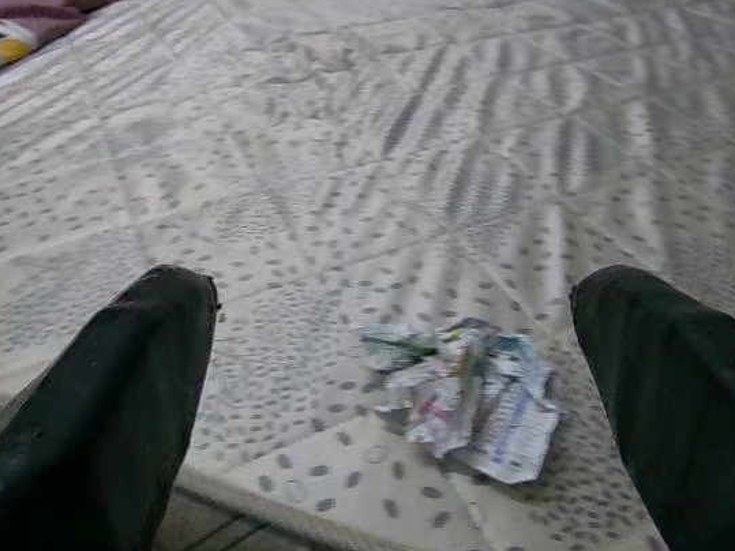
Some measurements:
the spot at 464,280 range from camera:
13.8 inches.
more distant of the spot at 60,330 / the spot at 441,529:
The spot at 60,330.
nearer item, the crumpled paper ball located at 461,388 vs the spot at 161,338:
The spot at 161,338.
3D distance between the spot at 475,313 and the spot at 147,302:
10.6 inches.
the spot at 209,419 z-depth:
10.9 inches.
